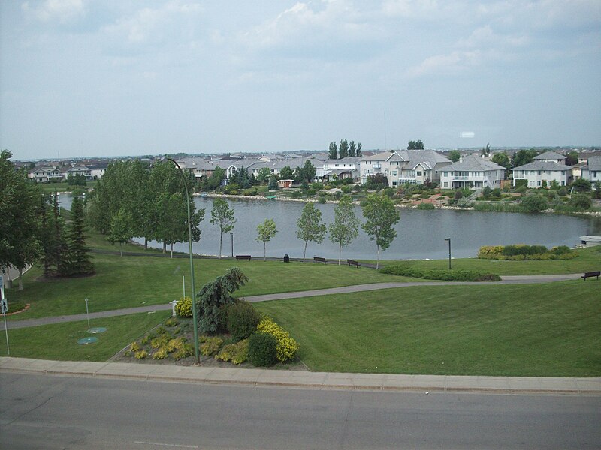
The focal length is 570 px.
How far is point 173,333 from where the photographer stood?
64.6ft

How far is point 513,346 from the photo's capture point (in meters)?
17.6

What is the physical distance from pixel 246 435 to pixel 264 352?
4519 millimetres

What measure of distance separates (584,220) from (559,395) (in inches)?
2446

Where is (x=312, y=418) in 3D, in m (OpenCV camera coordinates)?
(0.29, 4.47, 13.02)

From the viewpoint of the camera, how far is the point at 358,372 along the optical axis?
15.9 m

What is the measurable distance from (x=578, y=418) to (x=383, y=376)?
16.0 ft

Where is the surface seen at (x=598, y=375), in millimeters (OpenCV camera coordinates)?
(7912, 4001, 15016)

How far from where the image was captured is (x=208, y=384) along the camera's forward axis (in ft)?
51.5

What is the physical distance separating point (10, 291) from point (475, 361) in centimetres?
2227

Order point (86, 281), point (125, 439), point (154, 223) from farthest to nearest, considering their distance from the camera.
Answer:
point (154, 223) → point (86, 281) → point (125, 439)

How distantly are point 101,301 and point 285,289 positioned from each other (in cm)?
828

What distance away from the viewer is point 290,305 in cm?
2319

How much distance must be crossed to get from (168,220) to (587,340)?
108 feet

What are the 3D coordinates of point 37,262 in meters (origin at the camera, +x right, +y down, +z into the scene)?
(-15.11, 2.18, 32.53)

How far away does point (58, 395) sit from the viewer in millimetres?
14992

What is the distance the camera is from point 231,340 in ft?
60.5

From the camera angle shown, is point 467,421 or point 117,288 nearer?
point 467,421

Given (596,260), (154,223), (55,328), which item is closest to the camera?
(55,328)

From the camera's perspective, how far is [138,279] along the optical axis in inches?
1193

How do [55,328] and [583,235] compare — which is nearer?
[55,328]

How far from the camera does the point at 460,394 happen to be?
1416 cm

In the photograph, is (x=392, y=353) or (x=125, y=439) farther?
(x=392, y=353)
